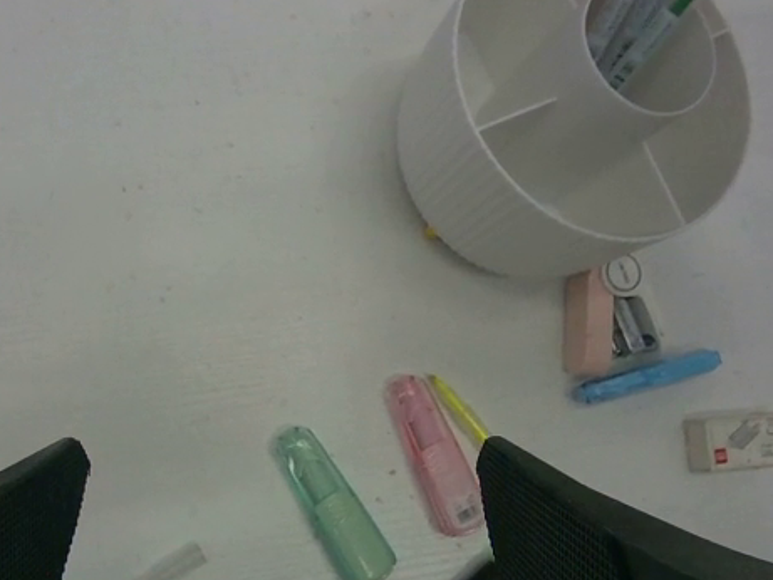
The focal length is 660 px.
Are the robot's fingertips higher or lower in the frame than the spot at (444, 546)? The robot's fingertips are higher in the frame.
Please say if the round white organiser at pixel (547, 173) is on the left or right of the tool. The round white organiser at pixel (547, 173)? right.
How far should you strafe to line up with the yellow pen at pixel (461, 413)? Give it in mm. Approximately 89 mm right.
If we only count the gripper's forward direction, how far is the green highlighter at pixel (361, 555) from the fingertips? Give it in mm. About 64 mm.
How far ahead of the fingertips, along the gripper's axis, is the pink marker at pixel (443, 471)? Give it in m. Estimated 0.102 m.
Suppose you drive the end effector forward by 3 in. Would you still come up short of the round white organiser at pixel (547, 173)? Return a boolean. true
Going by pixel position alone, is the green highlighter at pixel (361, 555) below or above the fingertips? In the photo, the green highlighter at pixel (361, 555) is below the fingertips.
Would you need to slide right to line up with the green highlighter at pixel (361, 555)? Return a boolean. true
